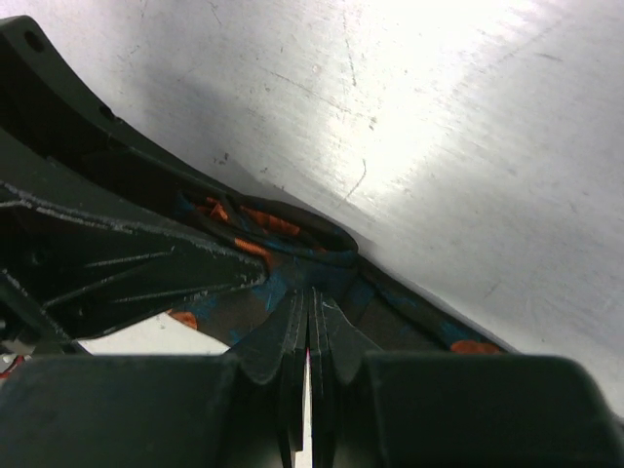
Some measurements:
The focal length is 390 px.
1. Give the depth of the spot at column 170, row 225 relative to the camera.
Roughly 13.7cm from the viewpoint.
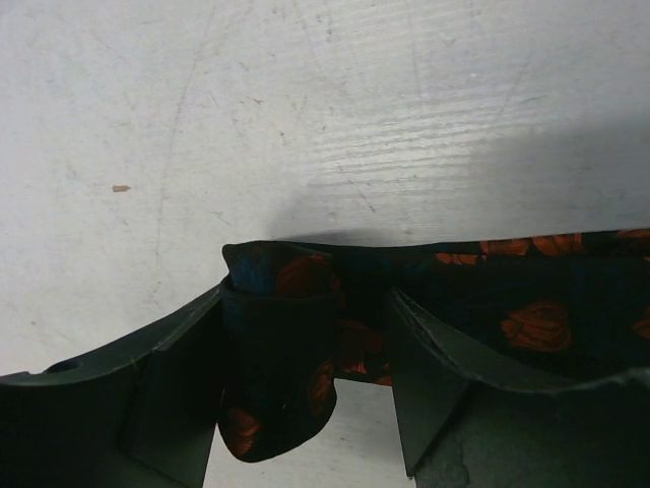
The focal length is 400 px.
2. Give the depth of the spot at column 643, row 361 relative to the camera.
Roughly 11.5cm from the viewpoint.
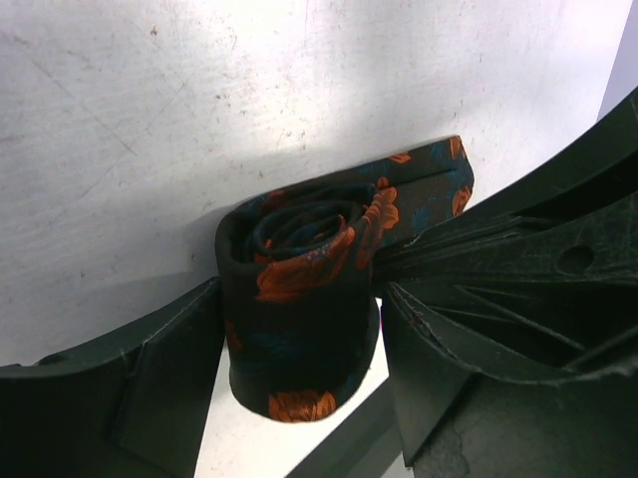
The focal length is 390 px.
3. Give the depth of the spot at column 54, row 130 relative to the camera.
Roughly 9.9cm from the viewpoint.
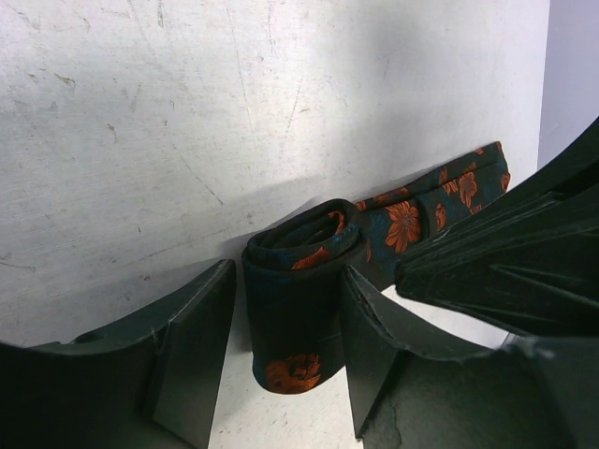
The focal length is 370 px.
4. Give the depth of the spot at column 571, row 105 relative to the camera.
Roughly 55.0cm from the viewpoint.
